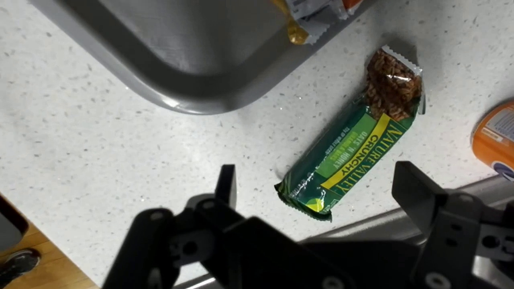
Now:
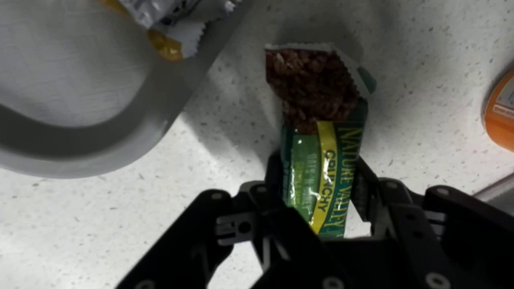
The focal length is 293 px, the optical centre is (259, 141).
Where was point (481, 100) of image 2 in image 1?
[474, 123]
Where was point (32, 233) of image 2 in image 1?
[120, 151]
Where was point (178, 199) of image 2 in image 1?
[242, 148]
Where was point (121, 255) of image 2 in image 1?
[181, 184]
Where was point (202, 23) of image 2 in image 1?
[328, 24]
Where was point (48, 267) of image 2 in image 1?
[121, 182]
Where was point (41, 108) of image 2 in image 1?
[171, 54]
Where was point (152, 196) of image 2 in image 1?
[224, 141]
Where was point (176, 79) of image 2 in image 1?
[287, 57]
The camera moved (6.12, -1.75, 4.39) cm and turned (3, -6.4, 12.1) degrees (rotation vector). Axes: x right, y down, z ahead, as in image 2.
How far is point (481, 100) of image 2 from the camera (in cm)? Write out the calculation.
In image 1: (474, 123)
Lens distortion: small
With the camera's turn undone = (474, 123) rotated by (-3, 6.4, -12.1) degrees = (519, 85)
Parallax in x = 519 - 481 = 38 px
Pixels from centre = 519 - 259 = 260 px
Depth = (focal length * move right - pixels from centre * move ahead) / parallax = (293 * 6.12 - 260 * 4.39) / 38 = (1793.16 - 1141.4) / 38 = 651.76 / 38 = 17.2 cm
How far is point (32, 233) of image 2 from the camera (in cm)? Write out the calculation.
In image 1: (120, 151)
Lens distortion: small
With the camera's turn undone = (120, 151) rotated by (-3, 6.4, -12.1) degrees = (164, 190)
Parallax in x = 164 - 32 = 132 px
Pixels from centre = 164 - 259 = -95 px
Depth = (focal length * move right - pixels from centre * move ahead) / parallax = (293 * 6.12 - (-95) * 4.39) / 132 = (1793.16 - (-417.05)) / 132 = 2210.21 / 132 = 16.7 cm
